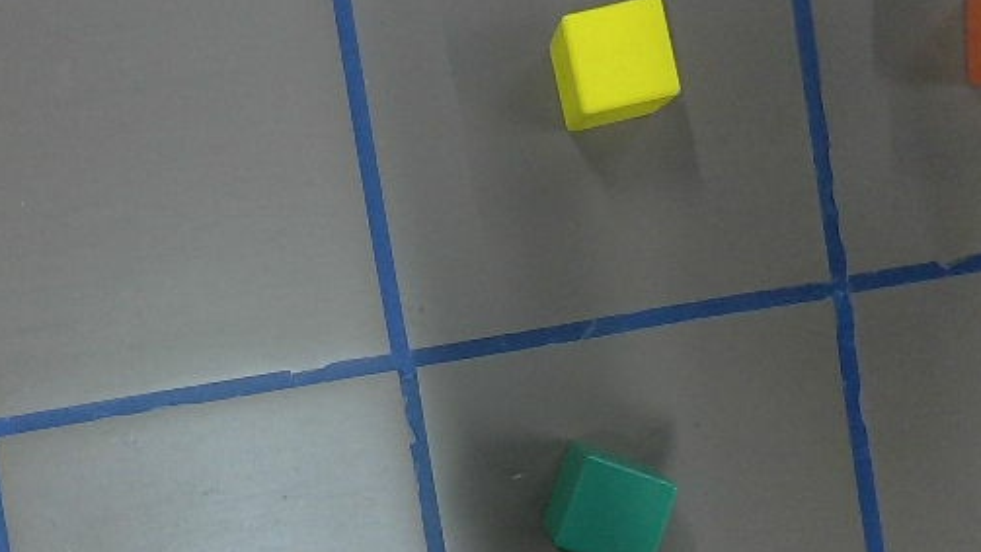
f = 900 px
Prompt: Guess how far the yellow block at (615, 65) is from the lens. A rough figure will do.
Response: About 0.44m

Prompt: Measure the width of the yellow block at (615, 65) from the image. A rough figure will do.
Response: About 0.06m

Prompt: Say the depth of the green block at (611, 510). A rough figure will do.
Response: About 0.45m

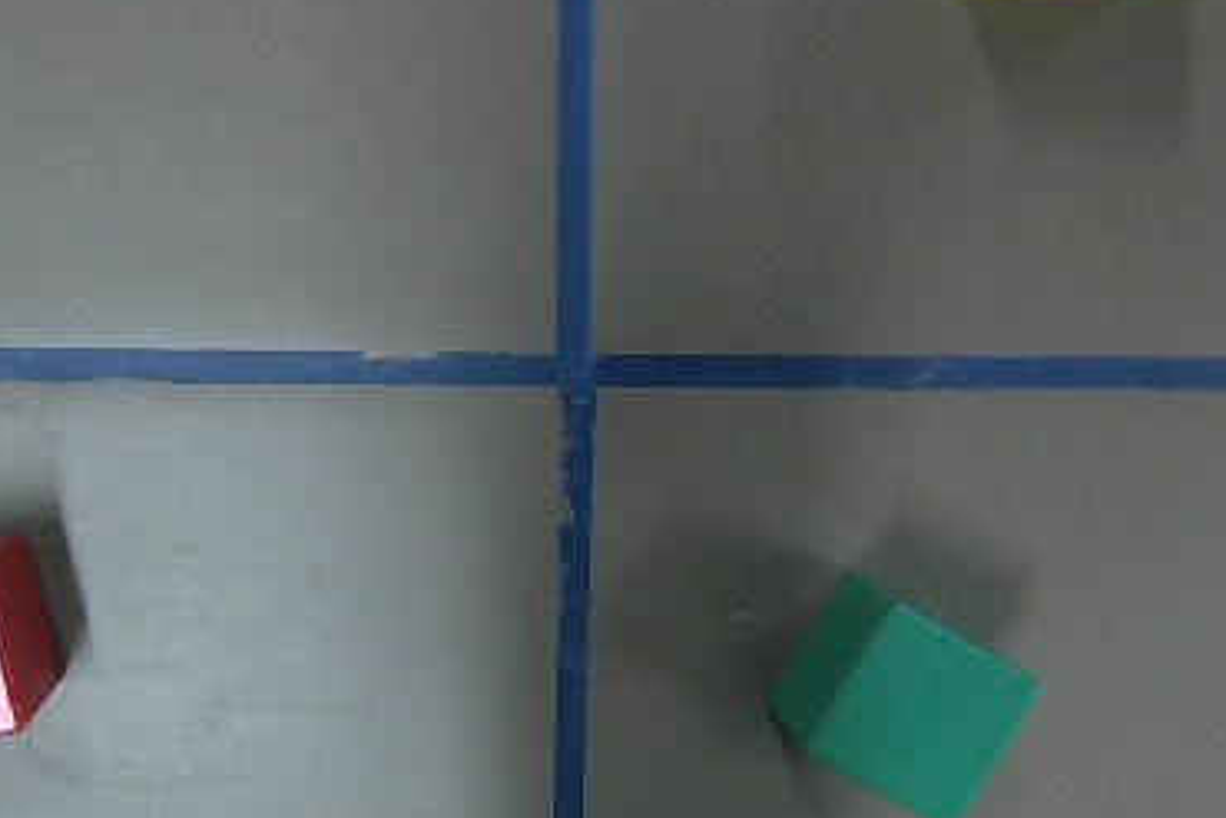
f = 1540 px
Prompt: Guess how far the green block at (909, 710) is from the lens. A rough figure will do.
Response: About 0.42m

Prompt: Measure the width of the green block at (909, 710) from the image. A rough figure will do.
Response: About 0.06m

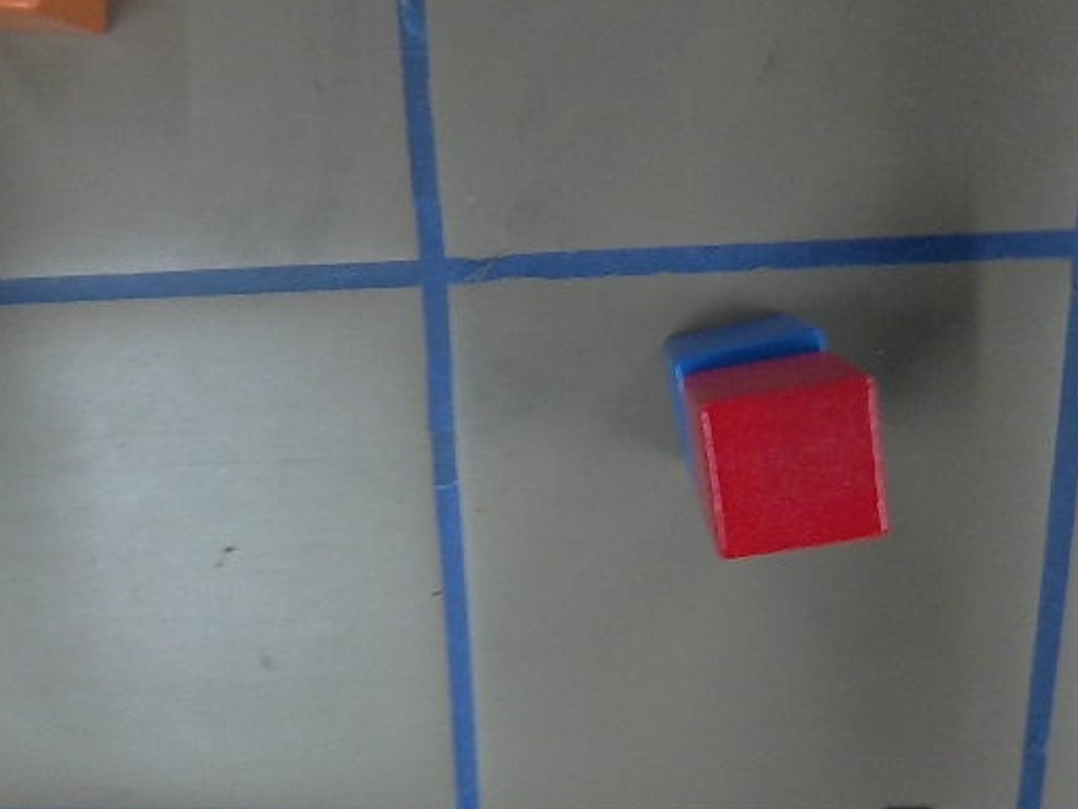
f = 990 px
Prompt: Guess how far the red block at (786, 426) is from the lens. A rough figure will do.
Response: About 0.28m

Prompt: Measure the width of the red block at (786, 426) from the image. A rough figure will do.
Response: About 0.05m

